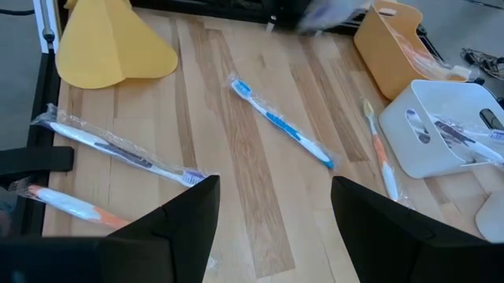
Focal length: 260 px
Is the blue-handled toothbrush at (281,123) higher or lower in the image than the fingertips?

Higher.

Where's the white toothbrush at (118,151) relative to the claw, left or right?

Left.

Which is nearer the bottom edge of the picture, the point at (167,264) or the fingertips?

The point at (167,264).

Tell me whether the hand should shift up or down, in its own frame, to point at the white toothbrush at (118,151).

Down.

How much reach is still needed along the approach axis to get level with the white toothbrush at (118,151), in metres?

0.153 metres.

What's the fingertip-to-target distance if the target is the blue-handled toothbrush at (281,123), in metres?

0.257 metres.

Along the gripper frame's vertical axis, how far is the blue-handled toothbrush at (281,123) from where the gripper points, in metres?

Down: 0.045 metres.

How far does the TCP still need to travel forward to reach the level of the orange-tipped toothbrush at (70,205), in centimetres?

10.0 centimetres.

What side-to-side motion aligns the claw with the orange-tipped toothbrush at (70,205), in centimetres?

Left: 17.6 centimetres.

